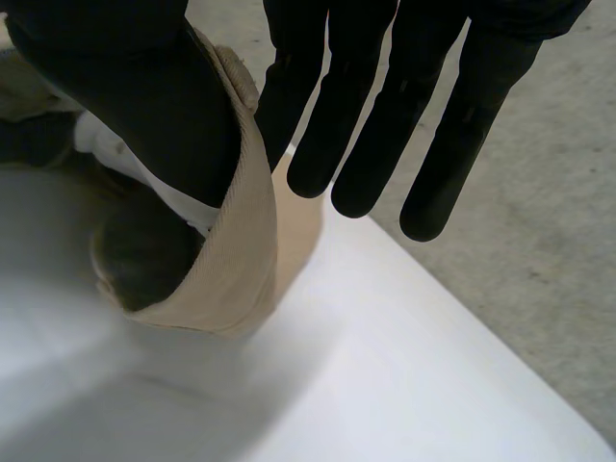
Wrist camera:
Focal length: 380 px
The 3D distance between point (588, 396) and point (478, 175) comes to 0.355 metres.
The distance from the camera to point (582, 435) comes out to 0.499 metres.
Judging by eye, point (445, 265) is 0.612 metres from the camera.
The distance from point (445, 265) to point (565, 67) is 0.319 metres.
Point (478, 175) has a depth from the camera of 0.571 metres.
The distance between the lens and point (565, 67) is 0.501 metres.
Point (565, 99) and point (509, 164) sit about 0.105 metres from each other.
